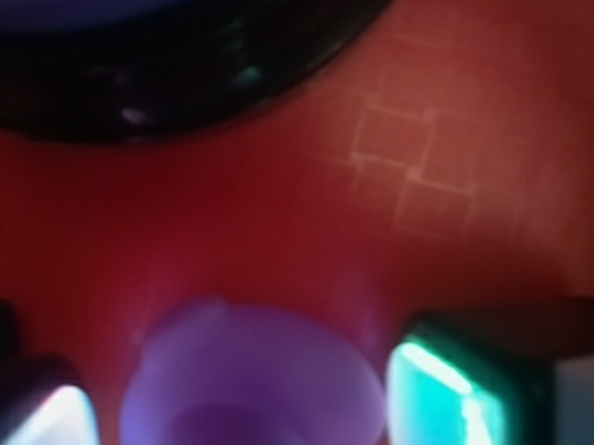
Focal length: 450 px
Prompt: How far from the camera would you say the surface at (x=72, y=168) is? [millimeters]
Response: 61 millimeters

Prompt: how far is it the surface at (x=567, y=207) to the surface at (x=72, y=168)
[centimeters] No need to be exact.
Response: 7 centimeters

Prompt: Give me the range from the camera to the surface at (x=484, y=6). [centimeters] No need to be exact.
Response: 6 centimeters

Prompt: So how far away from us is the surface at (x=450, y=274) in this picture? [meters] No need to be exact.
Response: 0.07 meters

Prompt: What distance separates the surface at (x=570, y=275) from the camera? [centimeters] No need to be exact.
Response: 7 centimeters

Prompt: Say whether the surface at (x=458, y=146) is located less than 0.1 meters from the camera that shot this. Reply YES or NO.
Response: YES

